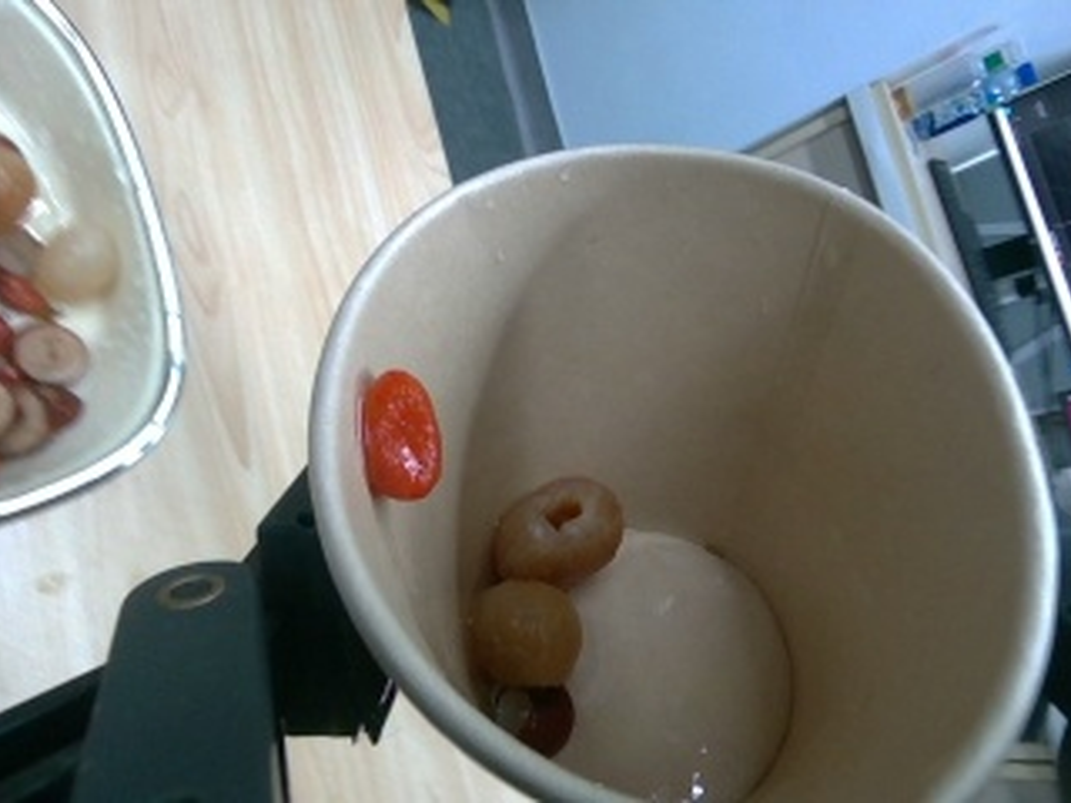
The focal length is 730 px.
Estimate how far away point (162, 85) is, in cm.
34.2
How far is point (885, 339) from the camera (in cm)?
9.1
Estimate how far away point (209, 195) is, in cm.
34.6
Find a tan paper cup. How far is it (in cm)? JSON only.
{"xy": [684, 466], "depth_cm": 14.6}
